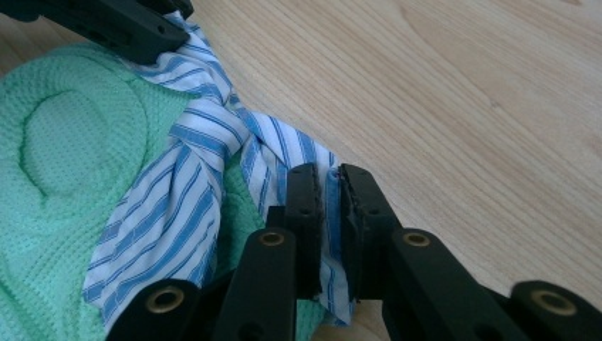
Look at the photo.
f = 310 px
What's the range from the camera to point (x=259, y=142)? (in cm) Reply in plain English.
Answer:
It's 9.4 cm away.
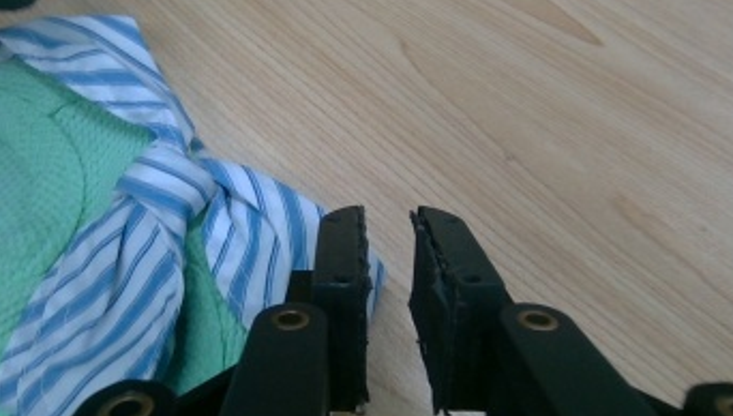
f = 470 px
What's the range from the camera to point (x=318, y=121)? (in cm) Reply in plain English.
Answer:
It's 15.8 cm away.
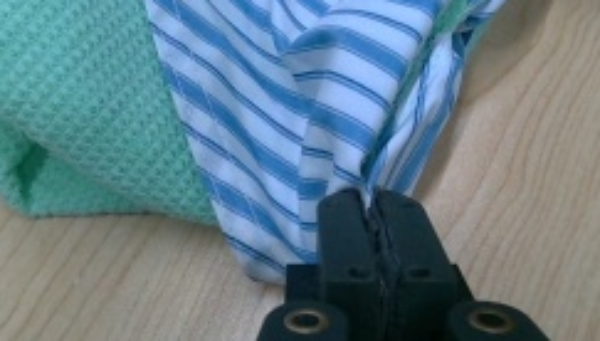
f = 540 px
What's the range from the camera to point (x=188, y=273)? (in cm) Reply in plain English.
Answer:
It's 12.2 cm away.
